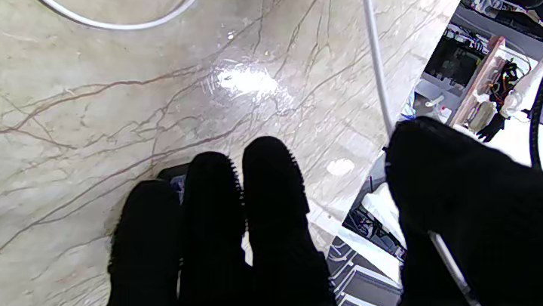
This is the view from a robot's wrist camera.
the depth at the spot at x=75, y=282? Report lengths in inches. around 10.8 in
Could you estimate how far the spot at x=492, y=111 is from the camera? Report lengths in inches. around 91.5 in
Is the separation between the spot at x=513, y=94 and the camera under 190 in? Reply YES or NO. YES
